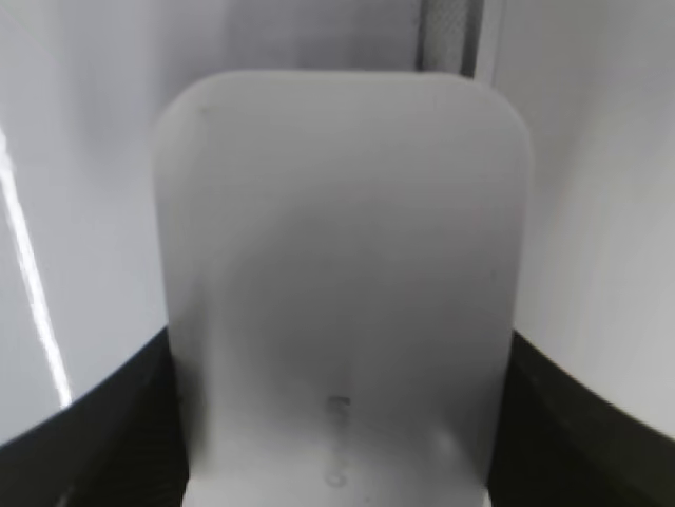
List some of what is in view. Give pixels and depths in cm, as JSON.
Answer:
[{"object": "eraser", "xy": [338, 232], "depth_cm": 9.0}]

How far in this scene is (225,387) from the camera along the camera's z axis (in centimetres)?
9.8

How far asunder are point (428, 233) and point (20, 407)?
150 mm

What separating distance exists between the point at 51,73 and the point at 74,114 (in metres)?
0.010

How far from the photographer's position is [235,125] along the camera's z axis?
0.084 metres

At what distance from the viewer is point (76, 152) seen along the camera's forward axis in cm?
13.0

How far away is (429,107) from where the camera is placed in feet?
0.274

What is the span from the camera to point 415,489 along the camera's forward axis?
4.18 inches

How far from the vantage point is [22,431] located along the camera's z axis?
17.3 centimetres

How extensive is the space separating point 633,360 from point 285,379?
0.113m

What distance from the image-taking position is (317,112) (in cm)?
8.3

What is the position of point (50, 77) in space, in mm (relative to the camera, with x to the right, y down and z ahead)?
(-68, -37, 122)

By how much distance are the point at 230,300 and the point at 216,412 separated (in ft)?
0.076

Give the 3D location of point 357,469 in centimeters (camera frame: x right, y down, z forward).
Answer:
(0.3, 4.7, 10.4)

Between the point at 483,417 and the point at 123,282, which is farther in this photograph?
the point at 123,282

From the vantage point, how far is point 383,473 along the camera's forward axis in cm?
10.5

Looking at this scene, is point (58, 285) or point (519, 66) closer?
point (519, 66)

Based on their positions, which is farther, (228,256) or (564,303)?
(564,303)
